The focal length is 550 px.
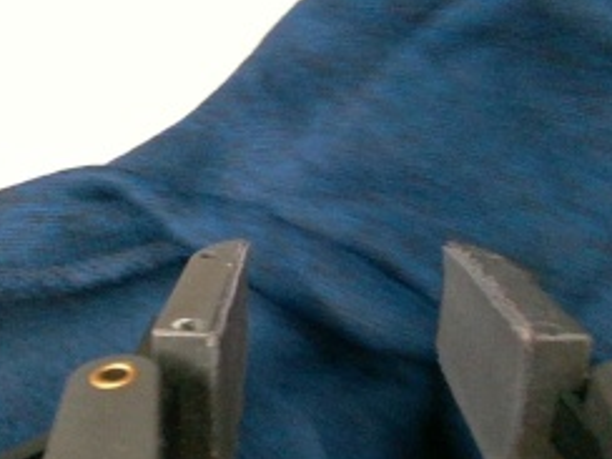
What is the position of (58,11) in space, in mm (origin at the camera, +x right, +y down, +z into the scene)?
(-103, -91, 225)

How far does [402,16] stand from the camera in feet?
0.563

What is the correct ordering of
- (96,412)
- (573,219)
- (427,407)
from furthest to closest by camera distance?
1. (573,219)
2. (427,407)
3. (96,412)

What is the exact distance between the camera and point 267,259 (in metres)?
0.143

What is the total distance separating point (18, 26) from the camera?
22.5cm

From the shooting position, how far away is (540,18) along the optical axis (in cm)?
16.8

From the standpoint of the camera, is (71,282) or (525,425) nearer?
(525,425)

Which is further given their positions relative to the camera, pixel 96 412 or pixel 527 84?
pixel 527 84

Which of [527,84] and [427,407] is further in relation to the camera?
[527,84]

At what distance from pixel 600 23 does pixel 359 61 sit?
0.072 m

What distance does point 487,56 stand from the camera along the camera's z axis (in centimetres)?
16.9

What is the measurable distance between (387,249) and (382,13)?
3.10 inches

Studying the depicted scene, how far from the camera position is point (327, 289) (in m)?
0.134

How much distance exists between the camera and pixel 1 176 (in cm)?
19.1

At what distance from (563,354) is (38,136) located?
0.188 meters

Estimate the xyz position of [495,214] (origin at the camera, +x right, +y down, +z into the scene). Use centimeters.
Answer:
(5.0, -0.4, 14.6)

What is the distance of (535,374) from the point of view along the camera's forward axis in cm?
6.9

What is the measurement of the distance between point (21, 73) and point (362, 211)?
0.500 ft

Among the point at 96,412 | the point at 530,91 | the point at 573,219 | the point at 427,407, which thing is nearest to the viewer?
the point at 96,412

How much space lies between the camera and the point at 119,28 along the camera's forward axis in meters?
0.214

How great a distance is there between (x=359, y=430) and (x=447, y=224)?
2.34 inches

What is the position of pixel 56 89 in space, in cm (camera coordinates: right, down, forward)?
(-9.5, -5.3, 20.5)

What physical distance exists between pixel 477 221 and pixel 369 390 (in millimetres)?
55
